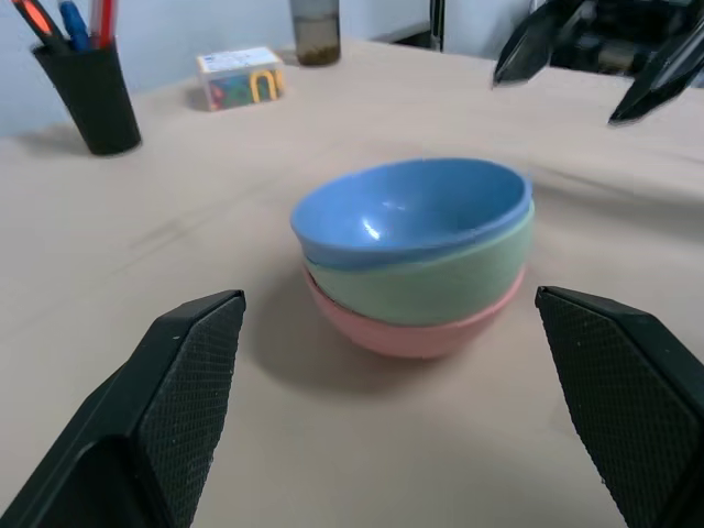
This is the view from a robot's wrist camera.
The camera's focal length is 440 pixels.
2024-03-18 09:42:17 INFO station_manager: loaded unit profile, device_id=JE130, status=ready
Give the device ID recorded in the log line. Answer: JE130
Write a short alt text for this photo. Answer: Three nested bowls in blue, green and pink sit on a pale table between black gripper fingers.
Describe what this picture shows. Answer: A gripper's two dark textured fingers frame a stack of pastel bowls on a light tabletop, with a black pen cup, a small colourful box and a partly visible cylindrical container behind.
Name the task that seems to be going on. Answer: Stacking or unstacking bowls
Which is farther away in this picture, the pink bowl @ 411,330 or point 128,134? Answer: point 128,134
